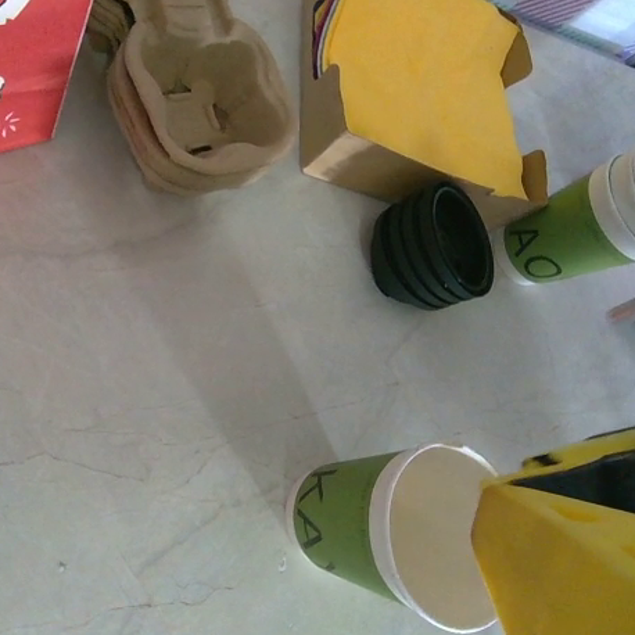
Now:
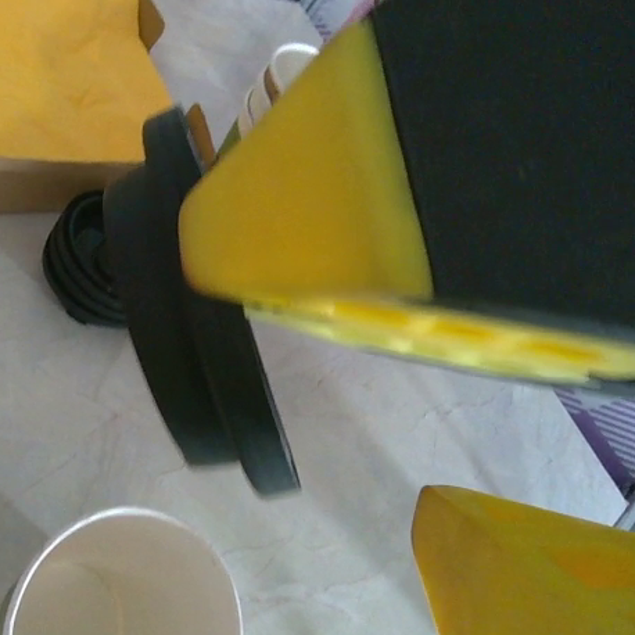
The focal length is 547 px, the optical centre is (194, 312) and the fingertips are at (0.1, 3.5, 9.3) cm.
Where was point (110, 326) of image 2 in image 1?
[414, 310]
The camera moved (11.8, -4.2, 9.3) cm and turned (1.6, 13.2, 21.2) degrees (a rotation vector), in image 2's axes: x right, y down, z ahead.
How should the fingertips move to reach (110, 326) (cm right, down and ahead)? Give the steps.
In image 1: (414, 310)
Lens distortion: small
Without the rotation = (414, 310) rotated by (-1.6, -13.2, -21.2) degrees = (269, 272)
Disparity in x = 269 − 110 = 159 px
Pixels from centre = 269 − 194 = 75 px
Depth = (focal length × move right − pixels from centre × move ahead) / disparity = (547 × 11.8 − 75 × 9.3) / 159 = (6454.6 − 697.5) / 159 = 5757.1 / 159 = 36.2 cm
Right of the camera = (x − centre x) × depth / focal length = (110 − 194) × 36.2 / 547 = -5.6 cm
Down from the camera = (y − centre y) × depth / focal length = (326 − 312) × 36.2 / 547 = 0.9 cm
From the fingertips = (right, down, depth) − fingertips = (-5.6, 0.9, 36.2) − (0.1, 3.5, 9.3) = (-5.7, -2.6, 26.9) cm
Would closing now pinch that exact spot? no
